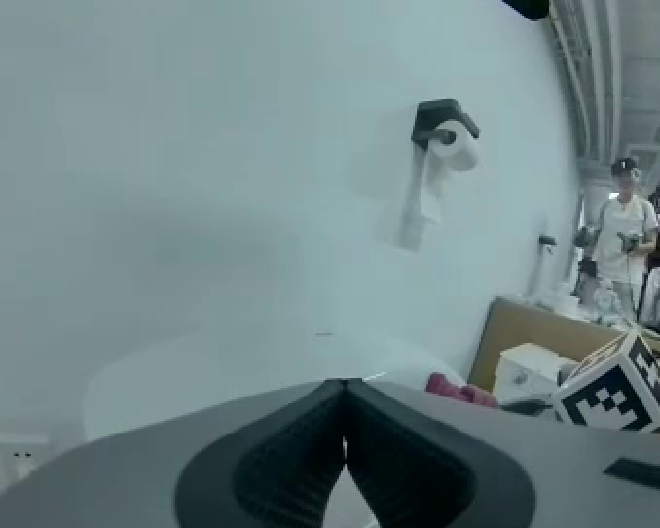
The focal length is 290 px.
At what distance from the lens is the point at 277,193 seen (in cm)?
44.5

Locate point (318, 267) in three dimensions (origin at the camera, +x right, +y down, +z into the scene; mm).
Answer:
(-21, 7, 532)

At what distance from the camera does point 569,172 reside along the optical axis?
240.1 centimetres

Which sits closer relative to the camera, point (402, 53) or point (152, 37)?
point (152, 37)

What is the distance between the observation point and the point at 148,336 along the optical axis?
0.365 m

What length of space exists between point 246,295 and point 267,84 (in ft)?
1.058

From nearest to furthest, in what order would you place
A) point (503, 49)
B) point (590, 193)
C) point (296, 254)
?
point (296, 254)
point (503, 49)
point (590, 193)

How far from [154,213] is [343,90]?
1.240 feet

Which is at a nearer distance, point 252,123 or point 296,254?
point 252,123

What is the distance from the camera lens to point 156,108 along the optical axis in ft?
0.992

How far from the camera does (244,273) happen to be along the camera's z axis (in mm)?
440

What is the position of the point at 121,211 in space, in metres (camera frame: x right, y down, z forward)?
(-0.251, -0.058, 0.310)

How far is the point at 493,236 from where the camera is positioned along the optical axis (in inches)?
43.30

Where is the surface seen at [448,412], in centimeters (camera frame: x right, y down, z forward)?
(3.6, 4.6, 8.3)

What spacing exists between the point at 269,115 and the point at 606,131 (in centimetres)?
367.6

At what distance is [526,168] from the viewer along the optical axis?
129.2 cm

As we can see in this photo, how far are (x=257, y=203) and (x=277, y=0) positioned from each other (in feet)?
1.069

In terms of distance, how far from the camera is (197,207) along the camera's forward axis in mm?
370

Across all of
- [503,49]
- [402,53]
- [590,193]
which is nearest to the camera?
[402,53]

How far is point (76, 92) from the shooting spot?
23.8 cm

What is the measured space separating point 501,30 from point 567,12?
3.817ft

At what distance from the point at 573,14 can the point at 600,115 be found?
1292 mm

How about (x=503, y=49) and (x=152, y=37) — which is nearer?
(x=152, y=37)
